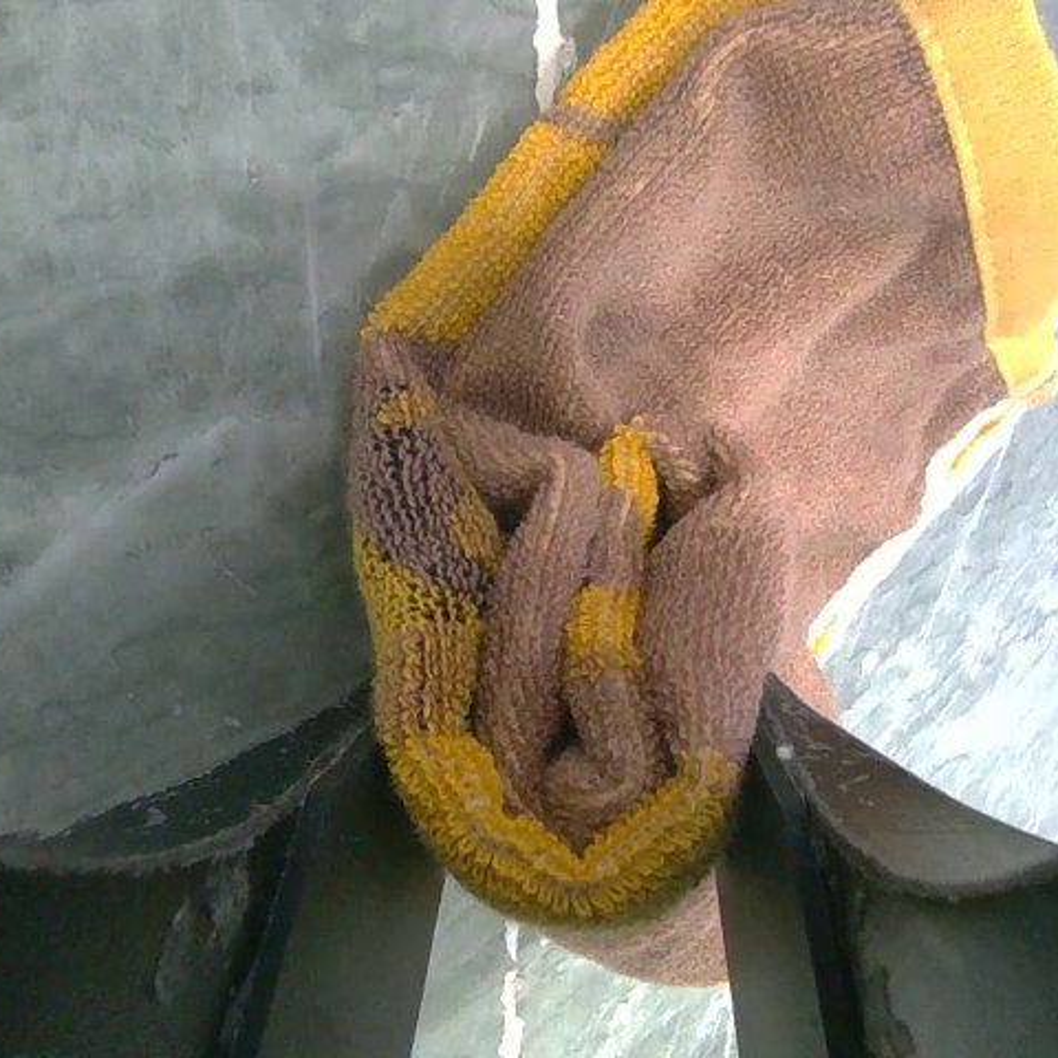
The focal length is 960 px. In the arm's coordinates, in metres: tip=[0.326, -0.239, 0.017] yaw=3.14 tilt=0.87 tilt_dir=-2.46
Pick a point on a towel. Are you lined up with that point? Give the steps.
Towel: at (706, 342)
Where the gripper would land if lowered vertically: (519, 613)
Offset right in the image ~ 0.018 m
Offset up in the image ~ 0.046 m
Image right, in the arm's axes = (cos(yaw), sin(yaw)) = (cos(3.14), sin(3.14)) = (-1.000, 0.002)
Image up, in the arm's axes = (-sin(yaw), cos(yaw)) = (-0.002, -1.000)
Move = offset right * image right + offset up * image up = 0.018 * (-1.000, 0.002) + 0.046 * (-0.002, -1.000) = (-0.018, -0.046) m
Target = tip + move = (0.326, -0.239) + (-0.018, -0.046) = (0.308, -0.285) m
Distance to move = sqrt((-0.018)**2 + (-0.046)**2) = 0.049 m
Lined up (within 0.02 m)? 0.049 >= 0.02, so no
